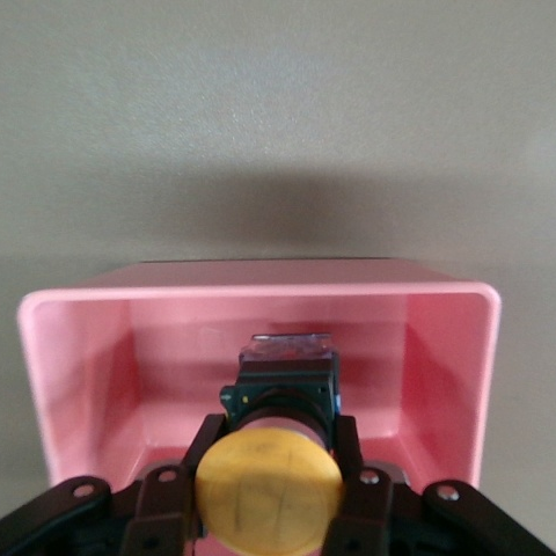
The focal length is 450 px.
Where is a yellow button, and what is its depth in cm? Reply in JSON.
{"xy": [269, 485], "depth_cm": 11.5}
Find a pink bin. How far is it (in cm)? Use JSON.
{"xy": [132, 348], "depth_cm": 20.4}
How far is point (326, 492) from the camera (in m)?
0.11
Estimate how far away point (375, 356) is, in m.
0.22
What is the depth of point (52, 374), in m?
0.14
